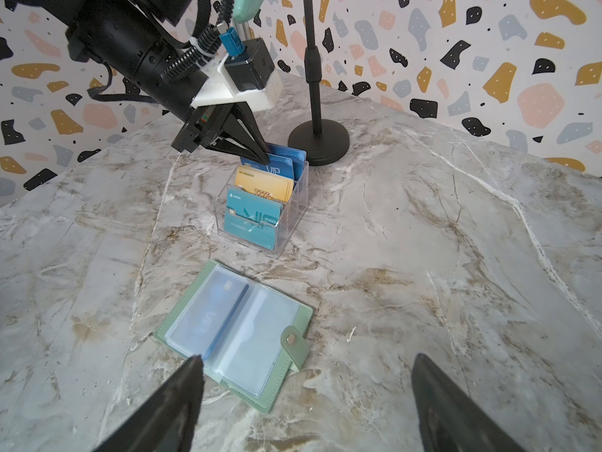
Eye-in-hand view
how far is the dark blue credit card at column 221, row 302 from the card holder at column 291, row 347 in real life 0.104 metres
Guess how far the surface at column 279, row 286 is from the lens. 0.319 metres
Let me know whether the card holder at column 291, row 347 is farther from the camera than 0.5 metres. Nope
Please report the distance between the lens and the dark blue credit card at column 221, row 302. 0.302 metres
